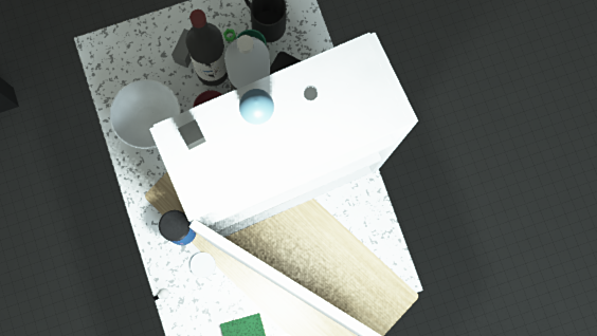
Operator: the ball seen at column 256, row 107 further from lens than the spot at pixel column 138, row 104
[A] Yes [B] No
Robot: B
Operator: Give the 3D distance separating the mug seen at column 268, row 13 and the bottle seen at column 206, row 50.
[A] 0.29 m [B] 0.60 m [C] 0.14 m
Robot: A
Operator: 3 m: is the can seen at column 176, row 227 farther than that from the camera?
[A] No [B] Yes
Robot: A
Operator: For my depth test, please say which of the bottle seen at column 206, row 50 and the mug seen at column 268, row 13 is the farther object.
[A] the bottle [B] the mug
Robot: B
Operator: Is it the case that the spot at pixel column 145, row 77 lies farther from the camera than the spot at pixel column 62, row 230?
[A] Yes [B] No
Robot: B
